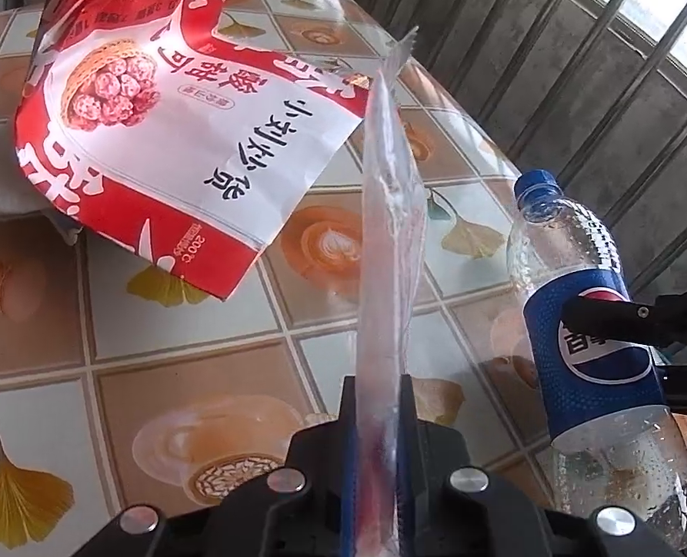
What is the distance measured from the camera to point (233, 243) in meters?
0.19

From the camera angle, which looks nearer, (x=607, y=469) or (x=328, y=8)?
(x=607, y=469)

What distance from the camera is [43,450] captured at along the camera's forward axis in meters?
0.16

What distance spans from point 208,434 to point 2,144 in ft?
0.77

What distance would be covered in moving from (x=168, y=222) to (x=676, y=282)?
105.6 cm

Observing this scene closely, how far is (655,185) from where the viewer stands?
88.0cm

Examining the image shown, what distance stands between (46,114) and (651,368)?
0.31m

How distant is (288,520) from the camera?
2.83 inches

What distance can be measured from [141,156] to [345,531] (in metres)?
0.19

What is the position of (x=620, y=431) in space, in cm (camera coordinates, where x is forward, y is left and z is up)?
(17.6, -12.1, -6.8)

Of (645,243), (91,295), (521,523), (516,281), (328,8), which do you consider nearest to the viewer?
(521,523)

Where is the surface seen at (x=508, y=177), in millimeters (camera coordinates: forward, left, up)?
(382, -140, 87)

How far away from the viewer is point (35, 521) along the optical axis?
5.42 inches

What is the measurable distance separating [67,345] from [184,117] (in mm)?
124

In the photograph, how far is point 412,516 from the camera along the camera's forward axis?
7.2 centimetres

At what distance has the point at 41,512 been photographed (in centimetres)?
14.1

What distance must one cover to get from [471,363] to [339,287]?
0.278ft

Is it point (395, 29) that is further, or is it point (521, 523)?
point (395, 29)

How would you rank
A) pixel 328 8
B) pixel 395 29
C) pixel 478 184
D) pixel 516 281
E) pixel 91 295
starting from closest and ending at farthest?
pixel 91 295 → pixel 516 281 → pixel 478 184 → pixel 328 8 → pixel 395 29

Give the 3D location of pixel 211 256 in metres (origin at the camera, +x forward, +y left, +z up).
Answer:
(0.183, 0.052, 0.009)

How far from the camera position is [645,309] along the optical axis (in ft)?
0.59

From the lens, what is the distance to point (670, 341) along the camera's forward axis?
0.17m

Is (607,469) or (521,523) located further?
(607,469)
